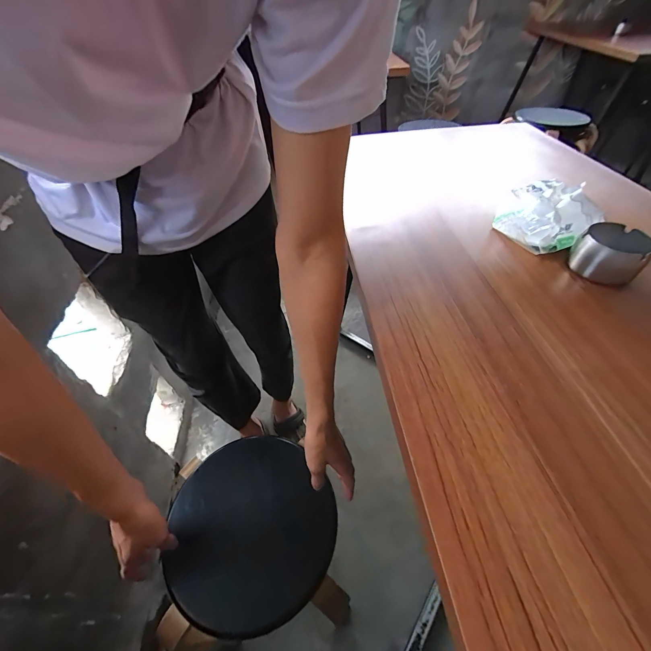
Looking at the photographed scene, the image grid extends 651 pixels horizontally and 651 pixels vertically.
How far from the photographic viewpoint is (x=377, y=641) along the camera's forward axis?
2.416 feet

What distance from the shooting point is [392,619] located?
751 millimetres

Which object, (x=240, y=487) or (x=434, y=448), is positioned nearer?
(x=434, y=448)

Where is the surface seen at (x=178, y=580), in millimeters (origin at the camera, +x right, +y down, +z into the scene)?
(-223, 386, 471)

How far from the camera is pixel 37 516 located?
0.51 m

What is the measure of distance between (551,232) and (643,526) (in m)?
0.36

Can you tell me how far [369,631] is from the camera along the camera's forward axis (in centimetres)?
75.1

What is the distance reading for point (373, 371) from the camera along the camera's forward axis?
1170mm

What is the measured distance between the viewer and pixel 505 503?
25.9cm

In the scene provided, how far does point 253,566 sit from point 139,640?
1.711ft

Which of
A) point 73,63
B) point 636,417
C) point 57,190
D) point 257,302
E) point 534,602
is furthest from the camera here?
point 257,302

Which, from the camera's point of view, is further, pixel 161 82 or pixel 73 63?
pixel 161 82

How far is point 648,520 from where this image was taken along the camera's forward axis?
247 mm

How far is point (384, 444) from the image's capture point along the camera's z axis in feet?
3.41

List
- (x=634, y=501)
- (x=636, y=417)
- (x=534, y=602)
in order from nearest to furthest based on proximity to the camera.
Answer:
1. (x=534, y=602)
2. (x=634, y=501)
3. (x=636, y=417)

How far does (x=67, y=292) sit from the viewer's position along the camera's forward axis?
0.64 metres

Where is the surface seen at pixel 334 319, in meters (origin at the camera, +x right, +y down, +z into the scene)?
(0.011, -0.007, 0.373)

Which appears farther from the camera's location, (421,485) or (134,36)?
(421,485)

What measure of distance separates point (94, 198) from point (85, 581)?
0.68m

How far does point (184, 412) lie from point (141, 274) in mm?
777

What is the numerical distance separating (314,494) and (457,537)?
0.36m

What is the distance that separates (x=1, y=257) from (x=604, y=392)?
2.804 ft

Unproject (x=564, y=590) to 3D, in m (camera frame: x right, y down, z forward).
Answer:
(0.170, 0.189, 0.222)
